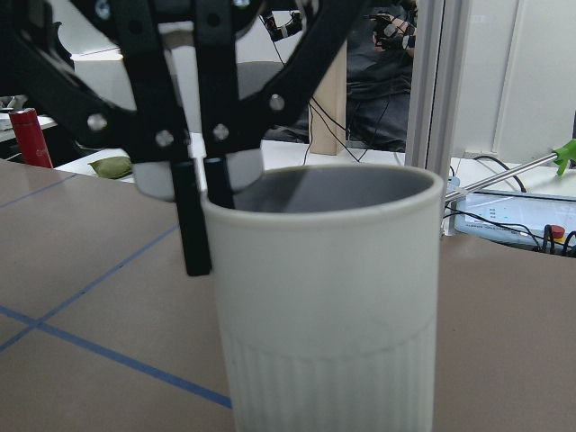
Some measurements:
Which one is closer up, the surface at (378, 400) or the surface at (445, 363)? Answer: The surface at (378, 400), I think.
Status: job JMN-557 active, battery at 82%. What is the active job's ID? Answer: The active job's ID is JMN-557.
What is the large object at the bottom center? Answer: A white ribbed cup
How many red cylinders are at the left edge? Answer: There is one red cylinder at the left edge.
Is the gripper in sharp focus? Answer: No, the gripper looks somewhat blurry.
